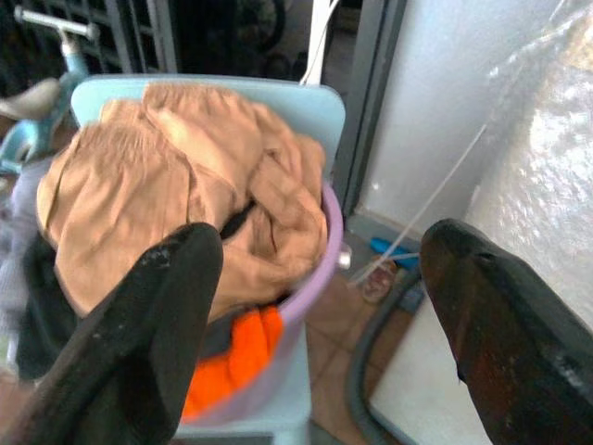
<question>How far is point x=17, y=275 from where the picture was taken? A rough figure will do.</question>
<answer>27 centimeters</answer>
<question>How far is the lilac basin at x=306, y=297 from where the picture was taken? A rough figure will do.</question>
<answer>32 centimeters</answer>
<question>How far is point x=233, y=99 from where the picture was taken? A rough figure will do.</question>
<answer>43 centimeters</answer>
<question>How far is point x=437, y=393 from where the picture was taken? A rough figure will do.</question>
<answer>55 centimeters</answer>
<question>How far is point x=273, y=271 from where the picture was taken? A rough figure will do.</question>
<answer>34 centimeters</answer>
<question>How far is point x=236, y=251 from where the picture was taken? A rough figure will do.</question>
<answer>32 centimeters</answer>
